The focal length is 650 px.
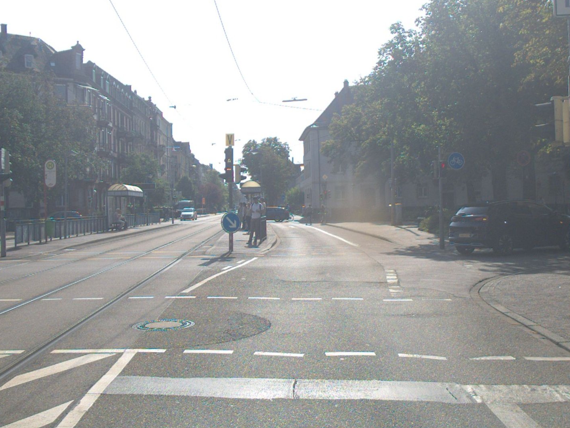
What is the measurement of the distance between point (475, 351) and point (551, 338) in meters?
1.37

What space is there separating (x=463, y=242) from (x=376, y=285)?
732 centimetres

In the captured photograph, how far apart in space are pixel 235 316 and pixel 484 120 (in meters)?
23.0

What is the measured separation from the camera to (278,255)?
66.7 feet

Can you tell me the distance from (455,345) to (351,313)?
211cm

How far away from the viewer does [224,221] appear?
67.6 ft

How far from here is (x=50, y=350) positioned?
275 inches

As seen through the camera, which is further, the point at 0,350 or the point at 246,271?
the point at 246,271

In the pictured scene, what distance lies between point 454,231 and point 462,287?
7.29m

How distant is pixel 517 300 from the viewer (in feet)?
33.6

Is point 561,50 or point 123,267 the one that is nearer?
point 123,267

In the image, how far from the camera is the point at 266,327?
809cm

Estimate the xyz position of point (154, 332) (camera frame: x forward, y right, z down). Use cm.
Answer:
(764, -153, 133)

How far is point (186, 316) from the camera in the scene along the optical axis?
346 inches

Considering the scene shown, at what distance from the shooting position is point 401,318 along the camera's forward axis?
884cm

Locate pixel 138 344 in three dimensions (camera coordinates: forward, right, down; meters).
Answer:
(7.09, -1.60, 1.36)

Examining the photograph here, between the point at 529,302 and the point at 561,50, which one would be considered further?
the point at 561,50

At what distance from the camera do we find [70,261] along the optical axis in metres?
19.3

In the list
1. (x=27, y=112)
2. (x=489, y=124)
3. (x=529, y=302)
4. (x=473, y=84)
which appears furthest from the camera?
(x=27, y=112)

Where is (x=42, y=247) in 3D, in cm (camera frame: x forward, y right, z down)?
(2548, -952, 124)

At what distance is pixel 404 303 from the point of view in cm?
1015

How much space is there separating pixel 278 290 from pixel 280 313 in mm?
2582

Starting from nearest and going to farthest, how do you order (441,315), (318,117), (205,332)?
(205,332) < (441,315) < (318,117)
